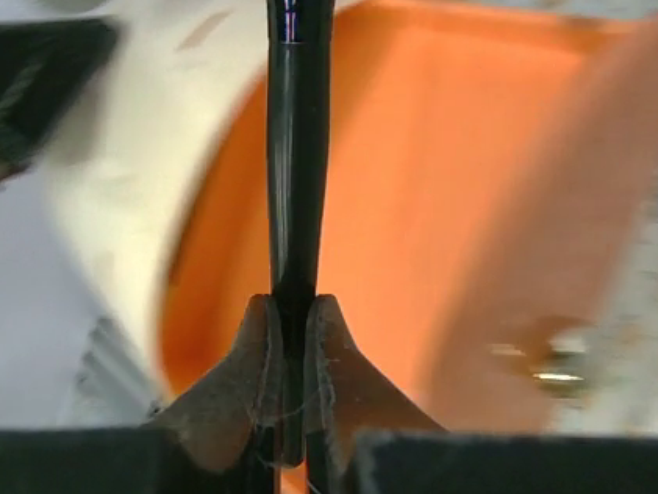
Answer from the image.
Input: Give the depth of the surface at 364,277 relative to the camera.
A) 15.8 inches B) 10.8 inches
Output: B) 10.8 inches
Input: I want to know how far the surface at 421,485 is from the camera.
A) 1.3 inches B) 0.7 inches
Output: A) 1.3 inches
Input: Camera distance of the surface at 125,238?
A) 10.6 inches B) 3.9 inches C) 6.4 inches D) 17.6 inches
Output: A) 10.6 inches
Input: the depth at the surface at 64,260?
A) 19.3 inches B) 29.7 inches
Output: B) 29.7 inches
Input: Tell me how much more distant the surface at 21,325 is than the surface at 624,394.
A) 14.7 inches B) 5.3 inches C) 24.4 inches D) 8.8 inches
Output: A) 14.7 inches
